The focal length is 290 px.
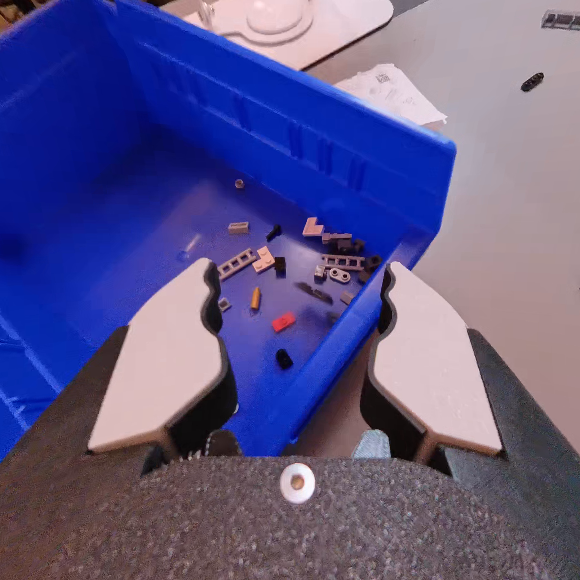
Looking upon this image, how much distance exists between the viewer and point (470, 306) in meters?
0.197

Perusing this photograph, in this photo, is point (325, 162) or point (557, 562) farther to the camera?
point (325, 162)

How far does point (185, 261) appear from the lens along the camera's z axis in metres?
0.237

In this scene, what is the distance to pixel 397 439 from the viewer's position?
0.222 ft

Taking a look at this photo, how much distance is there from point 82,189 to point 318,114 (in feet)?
0.785

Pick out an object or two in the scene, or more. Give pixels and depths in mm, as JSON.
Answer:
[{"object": "red plate", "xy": [283, 322], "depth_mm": 204}, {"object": "blue bin", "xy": [69, 169], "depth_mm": 259}]

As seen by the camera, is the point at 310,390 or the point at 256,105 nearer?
the point at 310,390

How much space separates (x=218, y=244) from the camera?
0.238 metres

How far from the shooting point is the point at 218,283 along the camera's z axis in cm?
12.5

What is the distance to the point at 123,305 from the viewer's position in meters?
0.231

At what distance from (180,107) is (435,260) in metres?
0.241

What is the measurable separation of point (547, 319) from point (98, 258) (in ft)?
1.112

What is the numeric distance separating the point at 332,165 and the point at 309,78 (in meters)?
0.047

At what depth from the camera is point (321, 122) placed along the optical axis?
0.520 feet

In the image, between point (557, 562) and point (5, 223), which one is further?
point (5, 223)

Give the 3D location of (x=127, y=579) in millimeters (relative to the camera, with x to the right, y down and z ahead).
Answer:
(-22, 39, 41)

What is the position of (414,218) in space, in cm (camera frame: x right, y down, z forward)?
(7.3, -4.2, 16.5)

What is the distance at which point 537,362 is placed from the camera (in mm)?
180
